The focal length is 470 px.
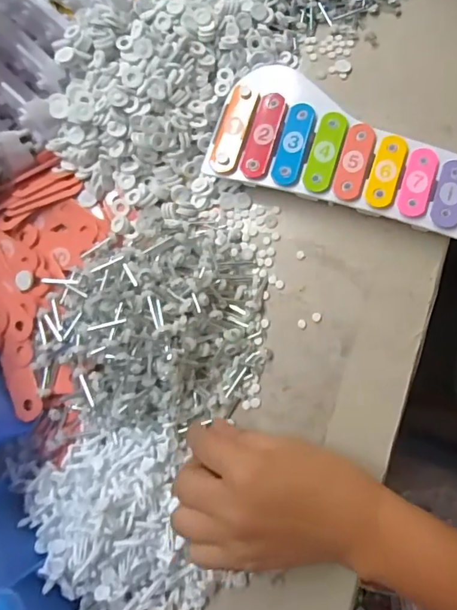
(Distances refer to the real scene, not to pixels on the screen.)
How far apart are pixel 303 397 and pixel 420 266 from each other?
5.81 inches

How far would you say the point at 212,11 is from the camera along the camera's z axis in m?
0.408

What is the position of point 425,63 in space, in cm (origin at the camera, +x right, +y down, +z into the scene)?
(19.0, -23.4, 39.1)

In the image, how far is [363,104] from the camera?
0.401 metres

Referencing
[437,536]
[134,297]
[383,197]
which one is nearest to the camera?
[437,536]

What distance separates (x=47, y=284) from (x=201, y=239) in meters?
0.129

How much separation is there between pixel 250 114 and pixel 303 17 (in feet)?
0.427

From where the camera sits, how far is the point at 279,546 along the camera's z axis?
331mm

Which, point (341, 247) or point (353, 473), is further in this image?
point (341, 247)

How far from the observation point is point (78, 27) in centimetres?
39.5

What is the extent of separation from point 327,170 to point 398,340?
0.154 meters

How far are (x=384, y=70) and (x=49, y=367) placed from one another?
0.394 metres

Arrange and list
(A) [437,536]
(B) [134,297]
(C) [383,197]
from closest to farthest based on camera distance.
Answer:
(A) [437,536], (C) [383,197], (B) [134,297]

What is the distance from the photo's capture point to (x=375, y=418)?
37.8 cm

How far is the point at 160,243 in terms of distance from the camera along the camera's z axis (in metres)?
0.406

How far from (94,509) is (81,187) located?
10.06 inches

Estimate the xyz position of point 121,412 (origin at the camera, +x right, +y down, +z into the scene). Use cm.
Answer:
(-7.5, 7.6, 39.8)

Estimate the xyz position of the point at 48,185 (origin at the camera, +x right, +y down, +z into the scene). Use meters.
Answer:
(-0.153, -0.111, 0.437)

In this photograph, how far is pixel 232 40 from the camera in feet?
1.349

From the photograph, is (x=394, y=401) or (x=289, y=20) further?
(x=289, y=20)

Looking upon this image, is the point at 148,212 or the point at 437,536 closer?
the point at 437,536

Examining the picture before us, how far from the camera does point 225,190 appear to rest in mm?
420

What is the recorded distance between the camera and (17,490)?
434mm
